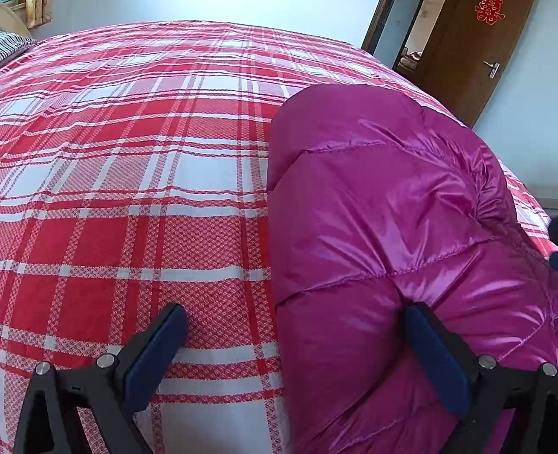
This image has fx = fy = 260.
I'm trying to figure out if the red plaid bed sheet near <120, 174> or the brown door near <483, 41> is closer to the camera. Which? -> the red plaid bed sheet
Roughly how far is the red plaid bed sheet near <120, 174> from the shiny magenta puffer jacket near <376, 225> in the actual scene in inches? -> 6.4 inches
How far is it from the brown door near <483, 41> over to the spot at <310, 409> in inches? -> 96.9 inches
Which is closer to where the photo was taken from, the shiny magenta puffer jacket near <376, 225> or the spot at <491, 82>? -> the shiny magenta puffer jacket near <376, 225>
Who's closer to the camera, the spot at <310, 409> or the spot at <380, 167>? -> the spot at <310, 409>
need distance the spot at <287, 381> to the spot at <491, 82>
I need it in inches. -> 88.8 inches
